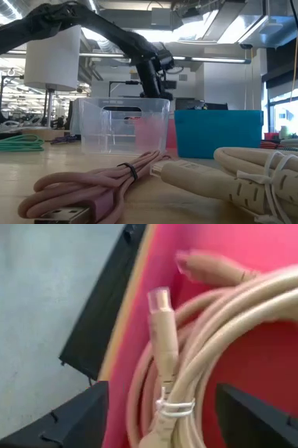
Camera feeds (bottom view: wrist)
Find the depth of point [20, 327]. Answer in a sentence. Relative to the camera, point [20, 327] sits at a depth of 125.1 cm.
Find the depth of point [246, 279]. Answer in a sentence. Relative to the camera, point [246, 279] sits at a depth of 14.2 cm.
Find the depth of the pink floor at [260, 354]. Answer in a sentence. Relative to the camera, the pink floor at [260, 354] sits at a depth of 16.7 cm.
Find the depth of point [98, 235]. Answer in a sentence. Relative to the camera, point [98, 235] sits at a depth of 121.2 cm.
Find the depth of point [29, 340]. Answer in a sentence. Relative to the camera, point [29, 340] sits at a depth of 122.8 cm.
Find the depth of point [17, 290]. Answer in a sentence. Relative to the camera, point [17, 290] sits at a depth of 128.3 cm.
